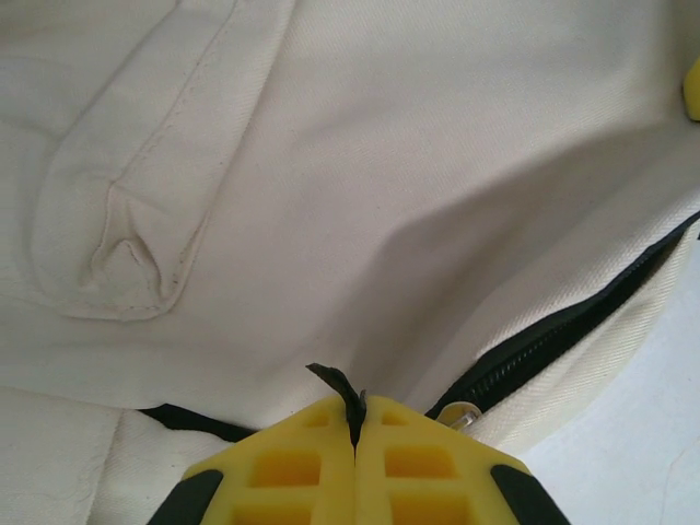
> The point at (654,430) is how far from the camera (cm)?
17.3 centimeters
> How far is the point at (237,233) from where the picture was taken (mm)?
142 millimeters
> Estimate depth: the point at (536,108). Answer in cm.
14.9 centimeters
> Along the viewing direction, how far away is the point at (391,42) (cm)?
15.4 centimeters
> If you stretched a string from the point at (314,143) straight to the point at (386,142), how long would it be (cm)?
2.4 centimeters
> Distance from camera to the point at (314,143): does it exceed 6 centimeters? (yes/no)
Yes
